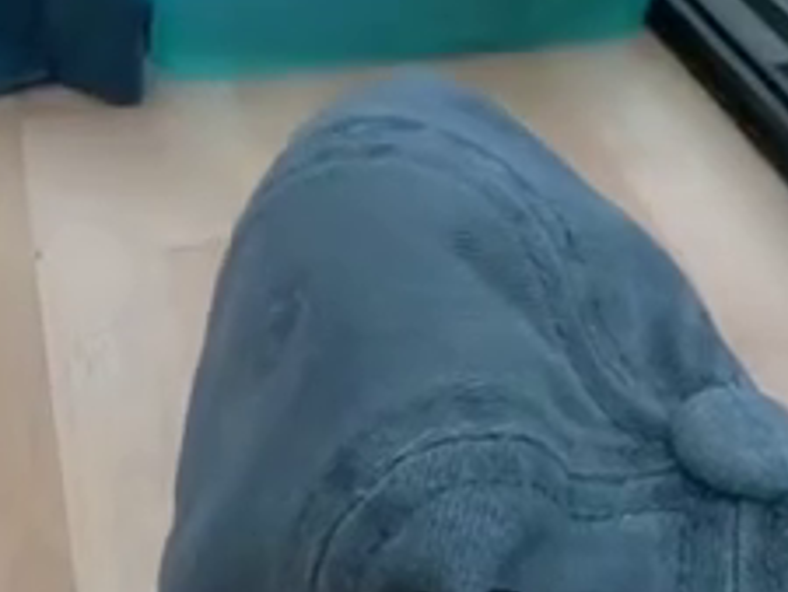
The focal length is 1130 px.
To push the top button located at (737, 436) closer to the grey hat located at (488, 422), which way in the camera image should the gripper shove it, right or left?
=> Left
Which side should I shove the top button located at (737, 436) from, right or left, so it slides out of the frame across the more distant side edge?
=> Right
